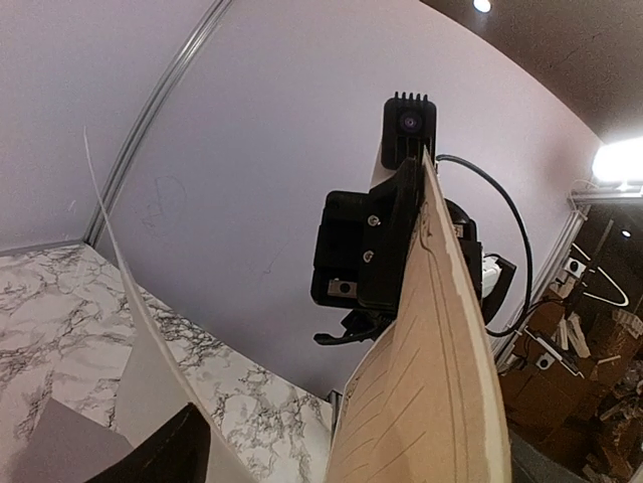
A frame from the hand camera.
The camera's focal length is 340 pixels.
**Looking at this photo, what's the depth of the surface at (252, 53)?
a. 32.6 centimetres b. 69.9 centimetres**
b

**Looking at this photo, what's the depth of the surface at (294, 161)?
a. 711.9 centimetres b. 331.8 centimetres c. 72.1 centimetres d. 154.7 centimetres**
c

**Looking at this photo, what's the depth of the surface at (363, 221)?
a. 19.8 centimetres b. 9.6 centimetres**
a

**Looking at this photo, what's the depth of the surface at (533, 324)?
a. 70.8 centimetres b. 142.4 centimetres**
a

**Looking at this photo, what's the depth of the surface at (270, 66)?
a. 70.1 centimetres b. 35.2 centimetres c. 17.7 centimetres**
a

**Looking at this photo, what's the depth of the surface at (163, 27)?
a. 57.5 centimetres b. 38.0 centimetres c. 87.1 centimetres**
a

